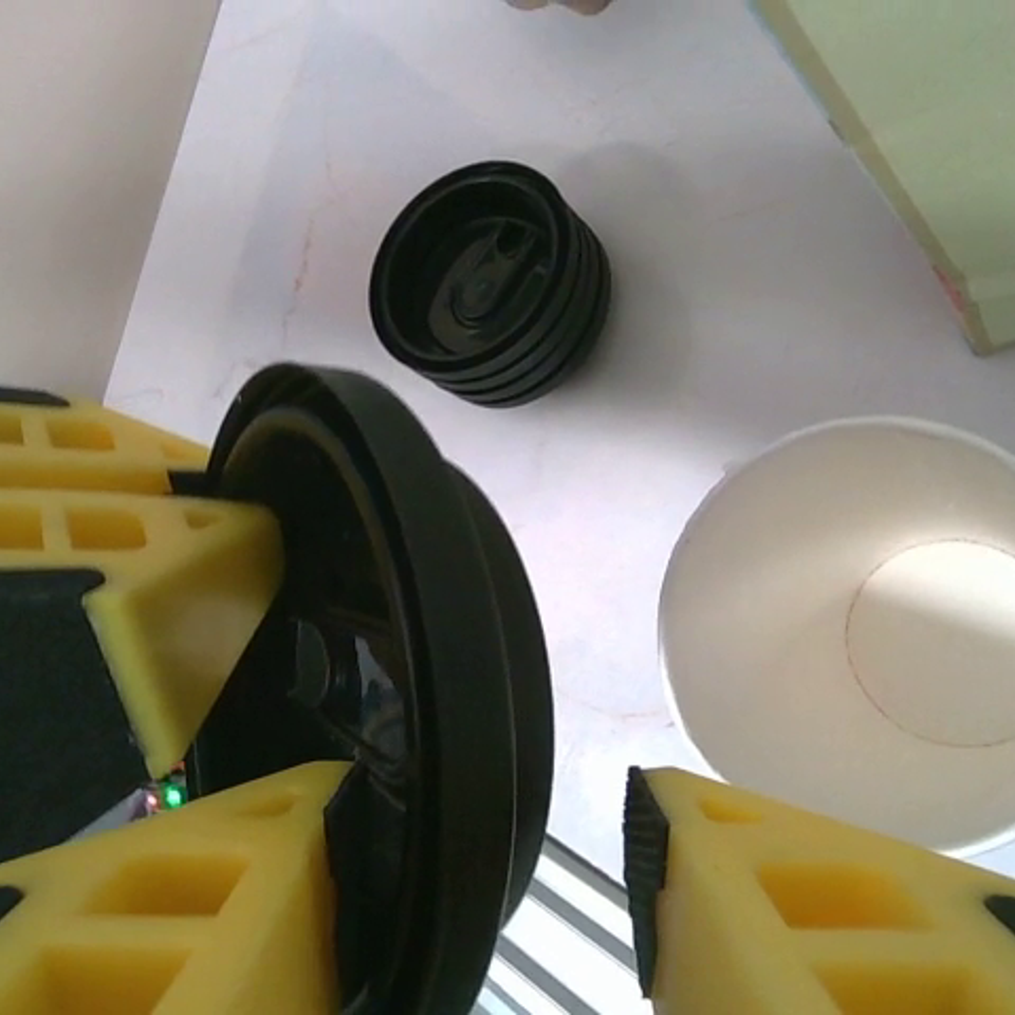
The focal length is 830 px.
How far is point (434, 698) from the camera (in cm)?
7.6
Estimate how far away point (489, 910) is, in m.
0.080
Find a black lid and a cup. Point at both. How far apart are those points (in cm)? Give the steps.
Black lid: at (493, 280), depth ≈ 33.5 cm
Cup: at (897, 639), depth ≈ 25.9 cm
Offset across the image ≈ 18.3 cm
Depth offset = 33.5 − 25.9 = 7.6 cm
Total distance = √(offset across the image² + depth offset²) = √(18.3² + 7.6²) = 19.8 cm
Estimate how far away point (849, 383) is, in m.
0.281
